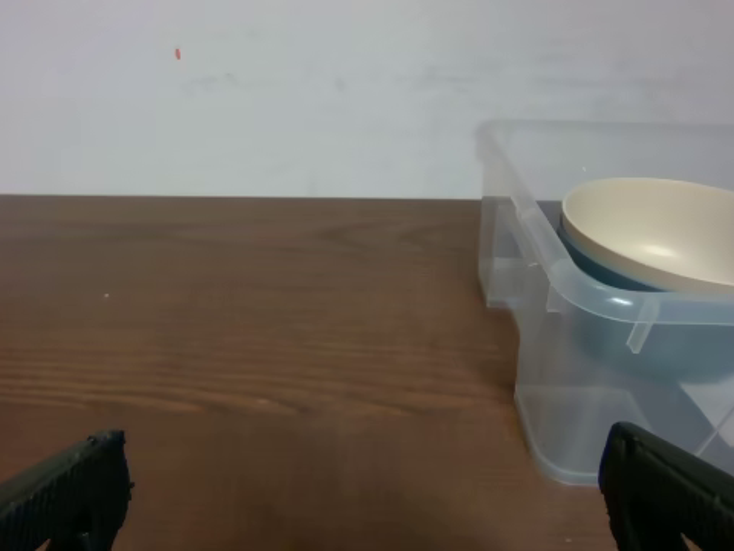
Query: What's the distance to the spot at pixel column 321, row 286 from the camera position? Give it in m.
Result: 0.449 m
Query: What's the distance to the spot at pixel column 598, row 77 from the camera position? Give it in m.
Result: 0.542 m
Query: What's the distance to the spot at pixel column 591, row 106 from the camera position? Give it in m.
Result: 0.560 m
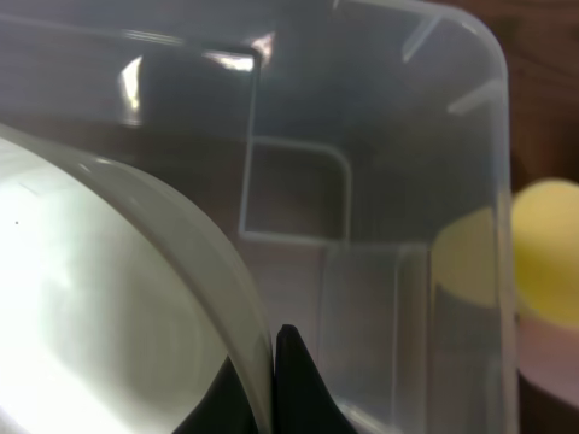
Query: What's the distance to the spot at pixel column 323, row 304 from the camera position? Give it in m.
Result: 0.268 m
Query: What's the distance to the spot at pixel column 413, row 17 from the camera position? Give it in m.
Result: 0.181 m
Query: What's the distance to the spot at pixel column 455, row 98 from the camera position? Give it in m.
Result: 0.196 m
